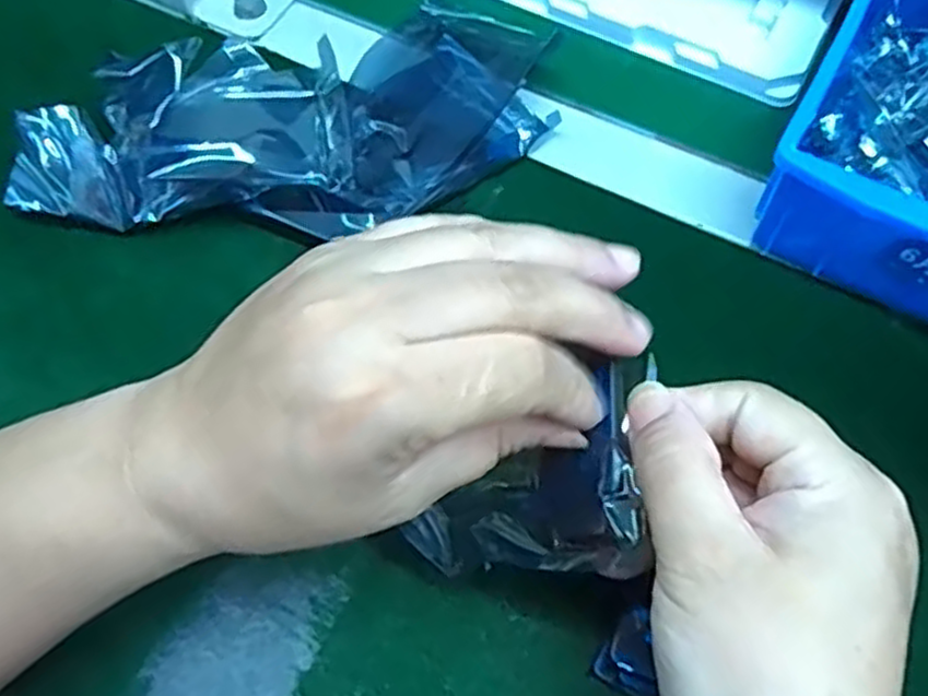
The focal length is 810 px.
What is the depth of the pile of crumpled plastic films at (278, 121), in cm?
36.2
